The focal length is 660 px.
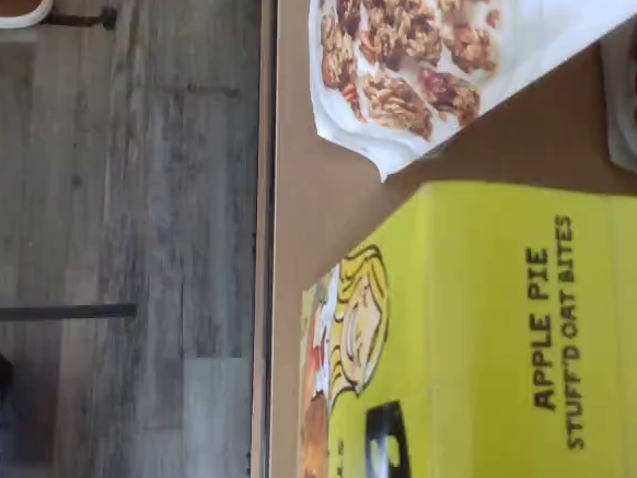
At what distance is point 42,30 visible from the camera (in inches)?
41.68

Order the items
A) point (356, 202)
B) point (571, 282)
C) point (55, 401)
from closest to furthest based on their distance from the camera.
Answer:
point (571, 282) < point (356, 202) < point (55, 401)

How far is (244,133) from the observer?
1.05 metres

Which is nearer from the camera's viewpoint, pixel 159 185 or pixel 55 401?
pixel 55 401

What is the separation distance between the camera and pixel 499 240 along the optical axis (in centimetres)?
11.9

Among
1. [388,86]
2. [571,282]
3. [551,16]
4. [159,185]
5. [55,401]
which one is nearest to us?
[571,282]

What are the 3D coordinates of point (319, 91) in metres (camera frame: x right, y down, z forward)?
(0.000, -0.059, 0.268)

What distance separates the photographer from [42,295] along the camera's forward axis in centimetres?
96.1

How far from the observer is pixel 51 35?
3.472 ft

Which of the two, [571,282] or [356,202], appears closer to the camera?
[571,282]

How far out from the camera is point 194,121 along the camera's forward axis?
1049 mm

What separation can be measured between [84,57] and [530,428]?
1074 mm

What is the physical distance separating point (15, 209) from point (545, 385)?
1.00 m

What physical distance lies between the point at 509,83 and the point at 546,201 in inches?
2.75

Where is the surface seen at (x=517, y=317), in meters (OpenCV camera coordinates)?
(0.035, 0.014, 0.116)

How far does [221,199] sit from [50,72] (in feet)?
1.09

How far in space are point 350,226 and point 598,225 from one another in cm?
15.9

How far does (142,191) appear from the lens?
1014mm

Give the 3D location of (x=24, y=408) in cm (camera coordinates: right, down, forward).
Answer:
(-41.1, 23.7, 92.2)

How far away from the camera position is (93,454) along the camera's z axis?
0.92 m

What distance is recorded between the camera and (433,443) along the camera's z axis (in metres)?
0.11

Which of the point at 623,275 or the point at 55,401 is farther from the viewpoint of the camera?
the point at 55,401

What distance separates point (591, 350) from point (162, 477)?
90.3cm
